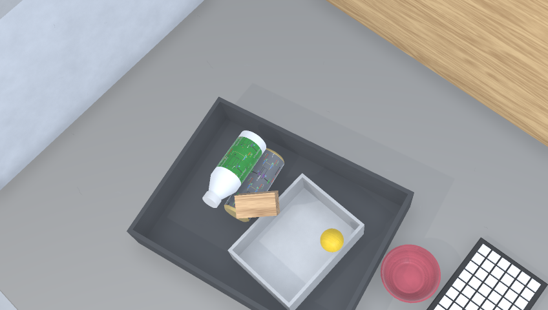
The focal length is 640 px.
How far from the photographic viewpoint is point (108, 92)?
1.323 meters

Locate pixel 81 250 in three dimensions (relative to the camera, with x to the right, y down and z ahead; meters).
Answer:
(-0.356, 0.176, 1.190)

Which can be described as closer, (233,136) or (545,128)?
(545,128)

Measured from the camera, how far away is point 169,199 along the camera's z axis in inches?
47.24

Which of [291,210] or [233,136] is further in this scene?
[233,136]

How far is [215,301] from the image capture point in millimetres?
1128

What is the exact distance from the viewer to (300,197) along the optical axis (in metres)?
1.183

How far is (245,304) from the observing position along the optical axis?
1.092 m

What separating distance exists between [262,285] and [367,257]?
19.0 centimetres

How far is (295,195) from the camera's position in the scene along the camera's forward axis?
1.180 meters

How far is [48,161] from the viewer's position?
1.272 metres

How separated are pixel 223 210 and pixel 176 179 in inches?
4.10

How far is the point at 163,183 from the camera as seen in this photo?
1146 millimetres

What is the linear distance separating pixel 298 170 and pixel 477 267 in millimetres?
360

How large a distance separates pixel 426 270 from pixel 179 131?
53.8cm

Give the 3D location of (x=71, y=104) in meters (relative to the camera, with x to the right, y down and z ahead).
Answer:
(-0.398, -0.098, 1.265)

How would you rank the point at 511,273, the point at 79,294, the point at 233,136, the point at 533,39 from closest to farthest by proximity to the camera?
the point at 533,39 → the point at 511,273 → the point at 79,294 → the point at 233,136
